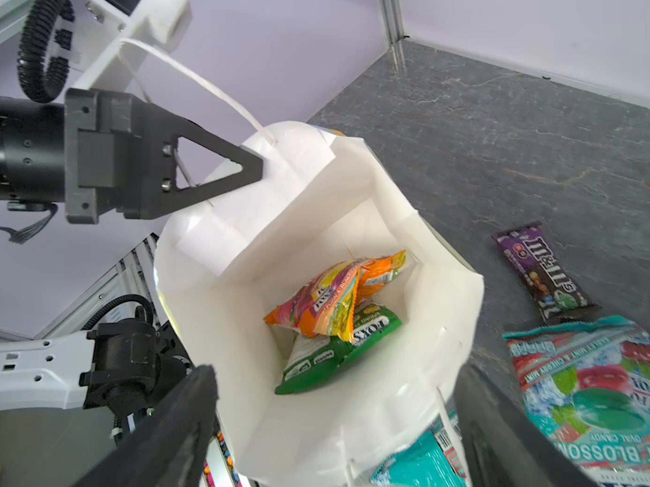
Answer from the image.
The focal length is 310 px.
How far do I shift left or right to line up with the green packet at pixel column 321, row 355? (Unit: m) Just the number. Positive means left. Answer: +0.012
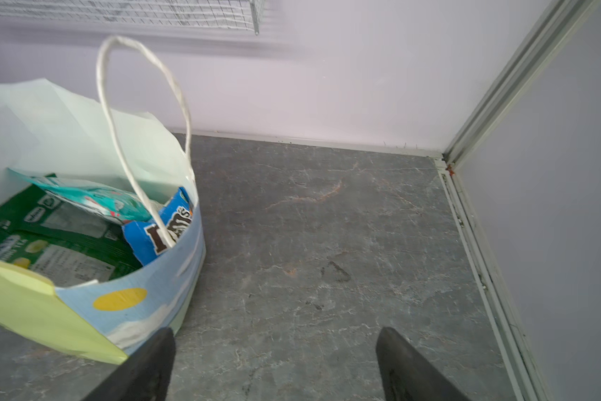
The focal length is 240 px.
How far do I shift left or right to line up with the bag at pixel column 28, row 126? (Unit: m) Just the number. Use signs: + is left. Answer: +0.253
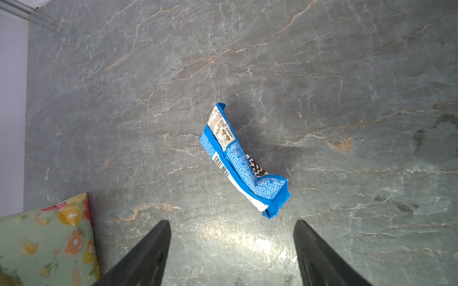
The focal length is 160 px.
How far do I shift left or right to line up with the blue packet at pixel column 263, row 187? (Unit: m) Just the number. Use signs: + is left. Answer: -0.029
